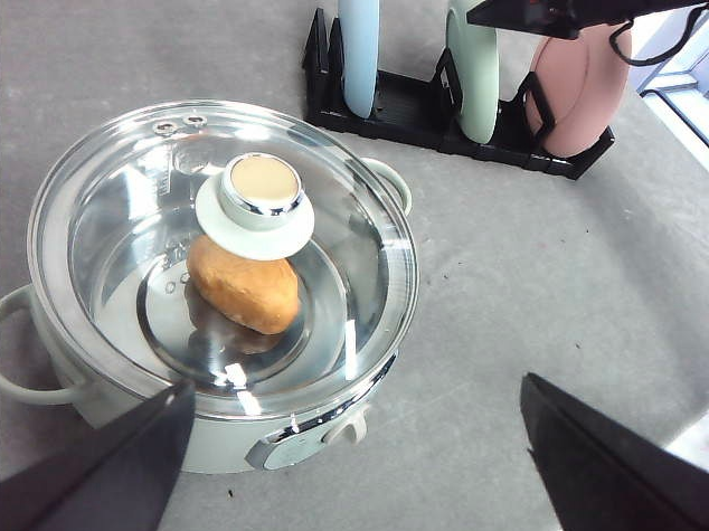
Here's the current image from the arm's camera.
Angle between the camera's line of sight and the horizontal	52°
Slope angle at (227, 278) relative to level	59°
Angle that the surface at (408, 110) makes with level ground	0°
